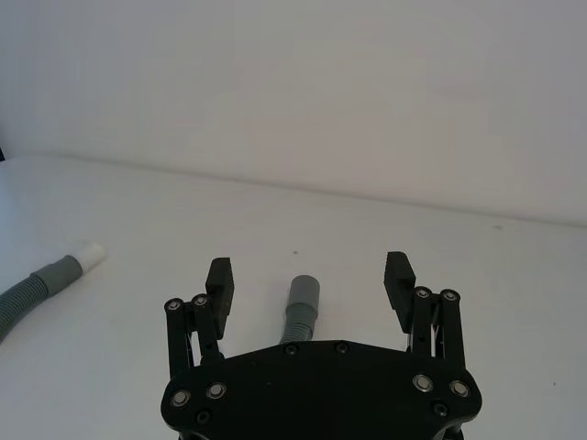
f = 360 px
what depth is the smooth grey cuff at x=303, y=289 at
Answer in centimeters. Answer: 32.5
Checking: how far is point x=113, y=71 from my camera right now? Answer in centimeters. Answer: 54.6
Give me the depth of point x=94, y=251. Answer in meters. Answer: 0.395
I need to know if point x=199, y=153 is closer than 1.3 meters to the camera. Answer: Yep
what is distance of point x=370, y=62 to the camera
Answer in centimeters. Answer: 44.2
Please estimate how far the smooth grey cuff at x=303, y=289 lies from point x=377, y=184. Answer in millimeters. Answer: 257
